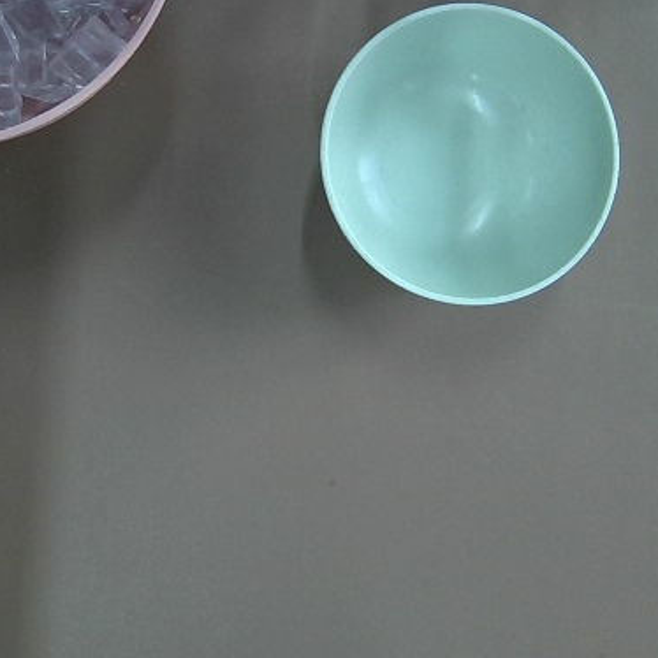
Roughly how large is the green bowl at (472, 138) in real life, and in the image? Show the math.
True span ≈ 13.3 cm
Opposite edges: (469, 4), (469, 303)
Span in the image = 303 − 4 = 299 px
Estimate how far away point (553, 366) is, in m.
0.41
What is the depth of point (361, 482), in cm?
40.4
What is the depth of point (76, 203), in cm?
40.2
